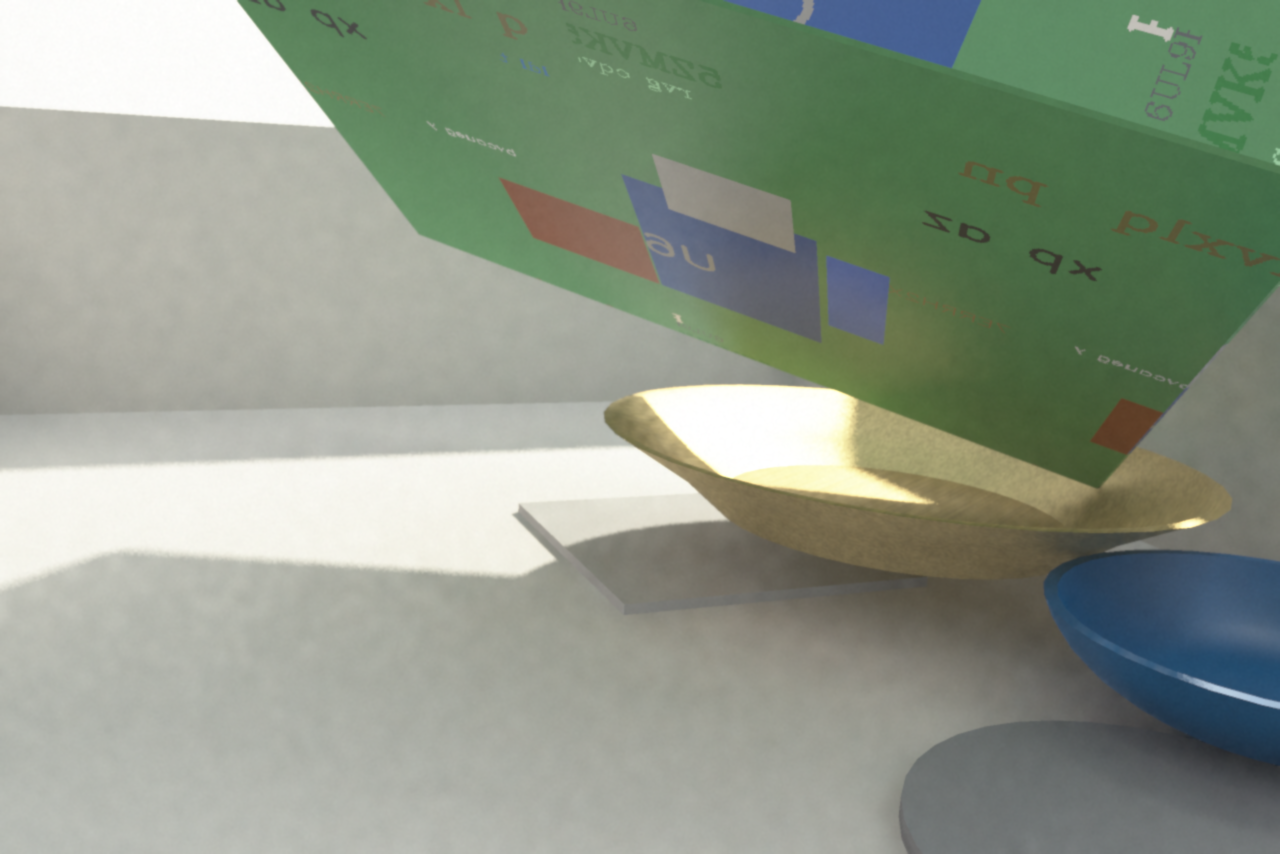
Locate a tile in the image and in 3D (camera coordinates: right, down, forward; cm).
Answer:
[689, 555], at (1.4, 3.7, 34.9)

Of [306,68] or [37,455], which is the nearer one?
[306,68]

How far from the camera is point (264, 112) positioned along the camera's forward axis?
9.180ft

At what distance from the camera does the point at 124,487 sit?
39.1 cm

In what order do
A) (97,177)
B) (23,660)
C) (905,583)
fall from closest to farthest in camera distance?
(23,660)
(905,583)
(97,177)

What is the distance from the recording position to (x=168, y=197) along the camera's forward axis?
0.481 metres

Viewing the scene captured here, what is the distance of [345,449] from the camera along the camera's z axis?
1.493 feet

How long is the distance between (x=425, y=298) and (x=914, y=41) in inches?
14.25

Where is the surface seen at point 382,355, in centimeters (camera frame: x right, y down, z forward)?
(-11.1, -3.1, 52.7)

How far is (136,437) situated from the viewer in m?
0.454

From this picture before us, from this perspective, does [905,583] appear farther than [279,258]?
No

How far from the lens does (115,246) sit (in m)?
0.478

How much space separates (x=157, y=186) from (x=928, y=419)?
1.022ft

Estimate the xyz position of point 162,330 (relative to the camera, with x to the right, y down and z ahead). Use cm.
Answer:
(-19.2, -3.9, 49.1)

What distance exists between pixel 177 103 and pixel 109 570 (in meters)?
2.555

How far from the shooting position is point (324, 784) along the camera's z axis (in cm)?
21.9

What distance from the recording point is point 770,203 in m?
0.266

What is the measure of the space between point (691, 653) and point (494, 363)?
28.3 centimetres
